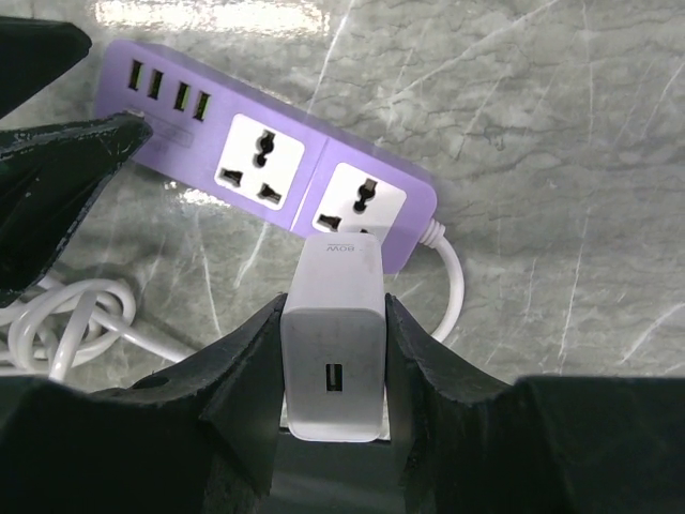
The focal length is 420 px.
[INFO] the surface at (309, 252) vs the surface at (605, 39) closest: surface at (309, 252)
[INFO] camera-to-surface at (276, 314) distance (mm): 125
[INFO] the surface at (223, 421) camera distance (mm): 72
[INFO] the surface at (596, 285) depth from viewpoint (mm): 224
